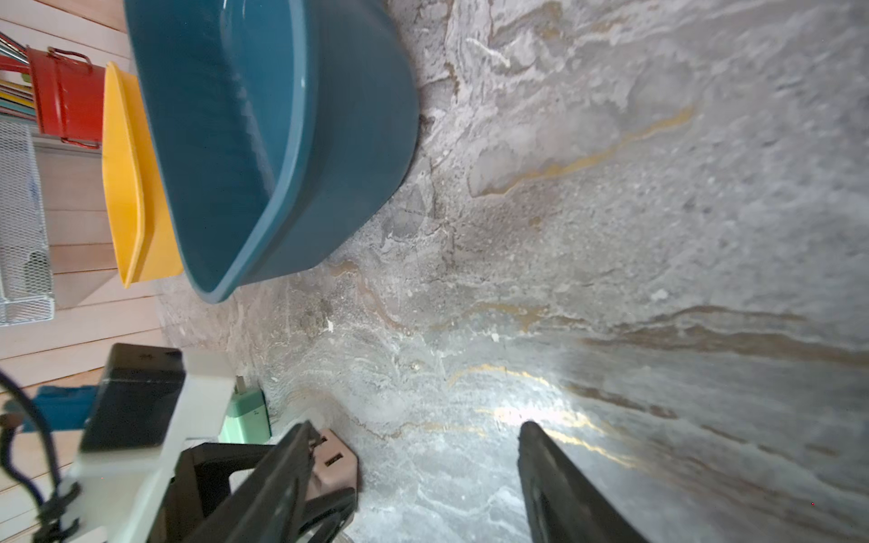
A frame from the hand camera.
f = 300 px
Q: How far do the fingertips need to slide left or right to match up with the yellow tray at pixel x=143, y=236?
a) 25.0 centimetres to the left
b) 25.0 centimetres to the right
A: a) 25.0 centimetres to the left
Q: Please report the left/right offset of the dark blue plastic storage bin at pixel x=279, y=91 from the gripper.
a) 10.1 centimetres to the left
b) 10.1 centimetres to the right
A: a) 10.1 centimetres to the left
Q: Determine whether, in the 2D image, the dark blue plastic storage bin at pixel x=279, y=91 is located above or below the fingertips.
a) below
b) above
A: b) above
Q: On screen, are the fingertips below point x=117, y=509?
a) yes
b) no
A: b) no
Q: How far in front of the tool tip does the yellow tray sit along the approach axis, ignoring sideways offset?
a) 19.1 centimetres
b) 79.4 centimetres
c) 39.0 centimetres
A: a) 19.1 centimetres
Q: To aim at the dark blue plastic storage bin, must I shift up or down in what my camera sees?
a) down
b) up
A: b) up
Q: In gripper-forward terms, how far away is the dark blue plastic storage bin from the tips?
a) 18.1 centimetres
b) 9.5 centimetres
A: a) 18.1 centimetres
